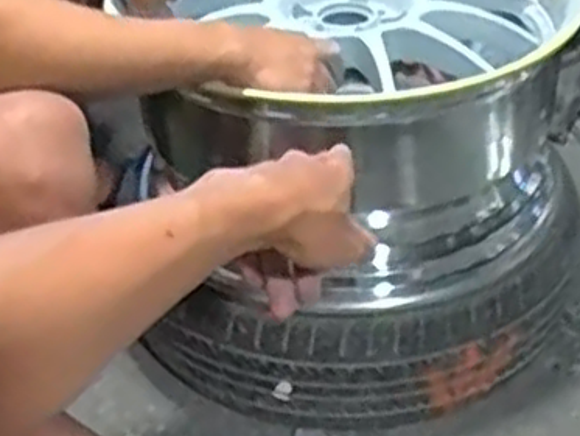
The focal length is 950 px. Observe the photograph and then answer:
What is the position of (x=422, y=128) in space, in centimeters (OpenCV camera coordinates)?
(12.9, -8.8, 92.3)

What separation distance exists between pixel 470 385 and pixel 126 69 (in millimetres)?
506

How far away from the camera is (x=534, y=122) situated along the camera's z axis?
0.98 m

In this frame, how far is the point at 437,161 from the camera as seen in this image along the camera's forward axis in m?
0.94

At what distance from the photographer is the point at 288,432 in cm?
104.1

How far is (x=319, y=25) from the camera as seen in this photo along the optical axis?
101.8 centimetres

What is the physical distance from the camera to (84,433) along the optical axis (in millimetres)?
952

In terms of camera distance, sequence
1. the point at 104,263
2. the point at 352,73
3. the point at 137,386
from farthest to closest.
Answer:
the point at 137,386, the point at 352,73, the point at 104,263

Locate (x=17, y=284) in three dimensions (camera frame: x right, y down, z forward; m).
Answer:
(-0.093, 0.023, 0.331)

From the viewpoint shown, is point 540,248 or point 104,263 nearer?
point 104,263

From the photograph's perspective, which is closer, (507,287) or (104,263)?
(104,263)

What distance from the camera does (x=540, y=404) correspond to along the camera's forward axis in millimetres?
1060

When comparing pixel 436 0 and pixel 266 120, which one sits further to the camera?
pixel 436 0

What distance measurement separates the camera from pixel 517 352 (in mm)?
1014

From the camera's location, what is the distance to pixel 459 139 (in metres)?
0.93

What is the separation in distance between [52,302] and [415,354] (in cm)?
66.4

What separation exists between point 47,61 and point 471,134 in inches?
16.86

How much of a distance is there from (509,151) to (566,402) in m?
0.30

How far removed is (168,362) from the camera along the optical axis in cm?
102.1

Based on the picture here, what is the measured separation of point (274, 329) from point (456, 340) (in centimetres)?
18.7

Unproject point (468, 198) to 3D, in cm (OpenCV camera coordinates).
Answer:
(18.3, -2.0, 96.5)

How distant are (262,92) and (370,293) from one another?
255mm

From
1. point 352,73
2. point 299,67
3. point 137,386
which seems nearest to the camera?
point 299,67
